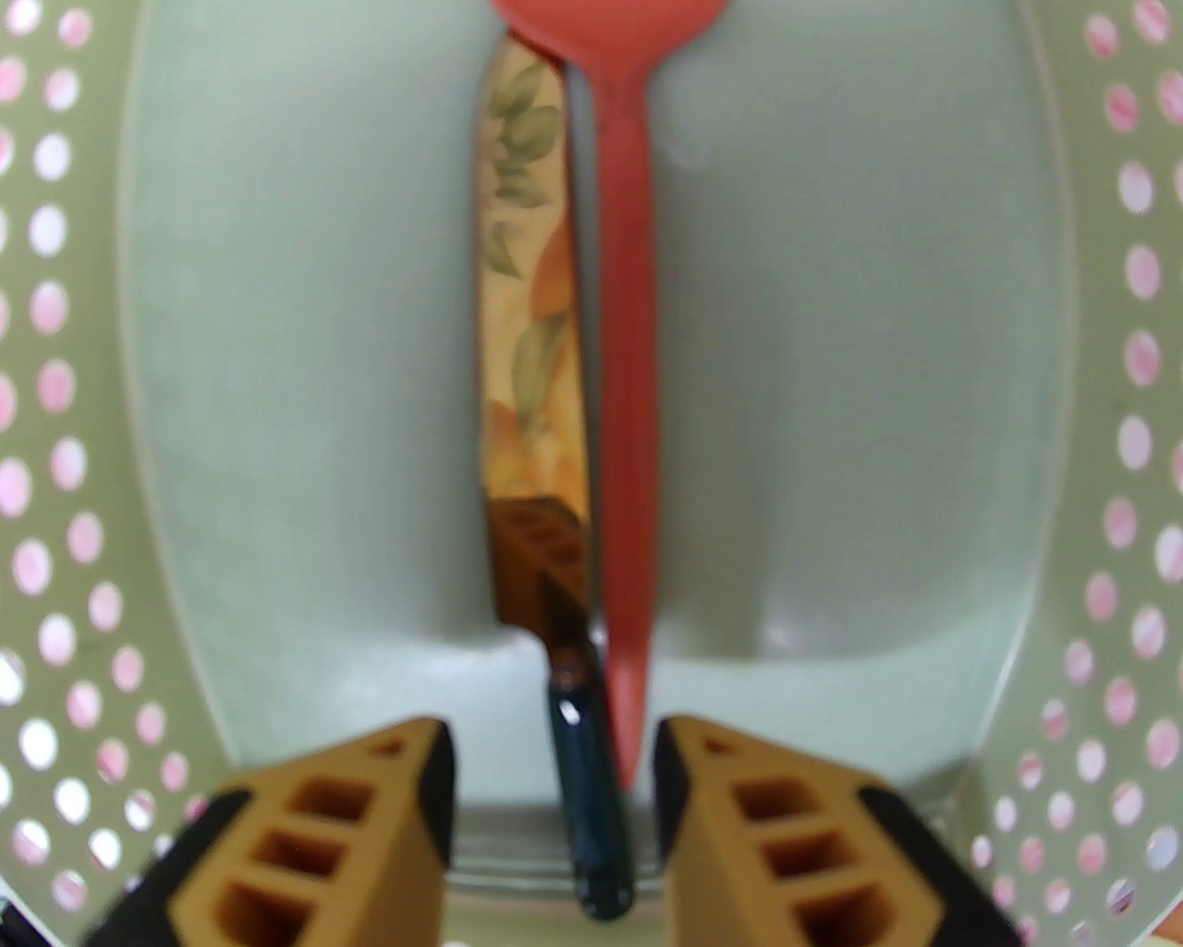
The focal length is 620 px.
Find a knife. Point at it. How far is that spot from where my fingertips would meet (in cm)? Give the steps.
Where the fingertips would meet: at (569, 752), depth ≈ 9.0 cm
Knife: at (536, 485), depth ≈ 9.3 cm
Forward = object depth − fingertip depth = 9.3 − 9.0 = 0.3 cm
Right of the fingertips ≈ -0.5 cm
Down from the fingertips ≈ -4.3 cm
Distance = √(forward² + right² + down²) = √(0.3² + (-0.5)² + (-4.3)²) = 4.3 cm
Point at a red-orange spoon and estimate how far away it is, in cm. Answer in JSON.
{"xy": [617, 41], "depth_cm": 7.4}
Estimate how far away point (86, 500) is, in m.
0.091
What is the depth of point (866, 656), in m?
0.104
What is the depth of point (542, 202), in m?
0.086
